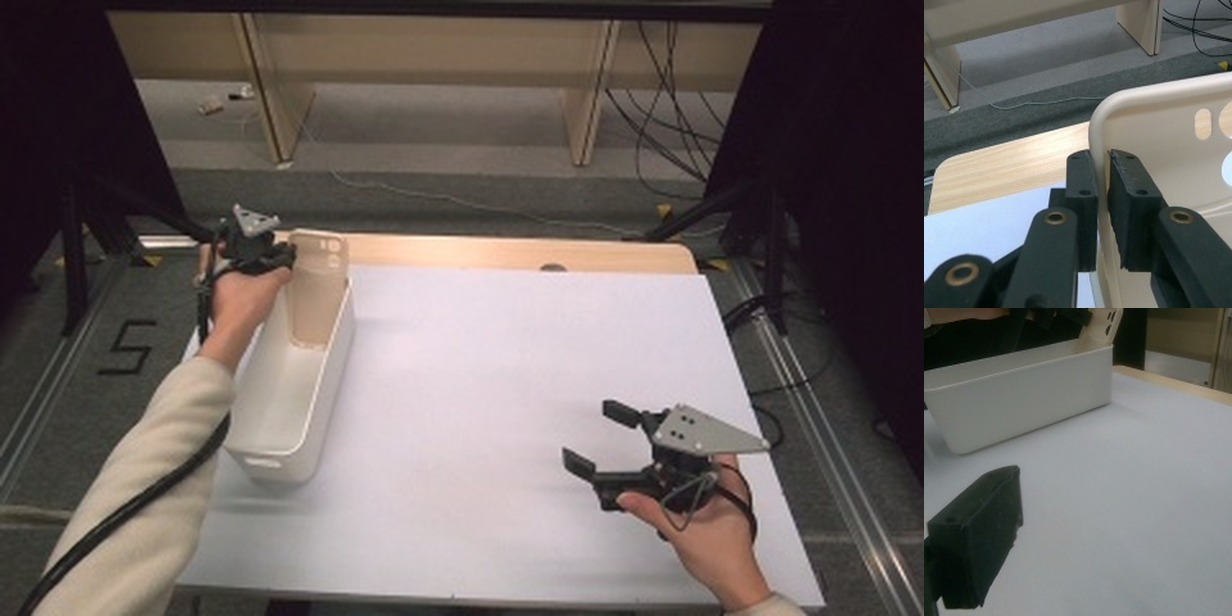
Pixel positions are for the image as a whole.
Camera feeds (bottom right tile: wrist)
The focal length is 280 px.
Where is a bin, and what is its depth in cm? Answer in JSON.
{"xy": [1016, 395], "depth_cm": 37.1}
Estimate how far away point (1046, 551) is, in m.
0.243
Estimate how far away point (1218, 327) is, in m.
1.578
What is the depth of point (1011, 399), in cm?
37.0
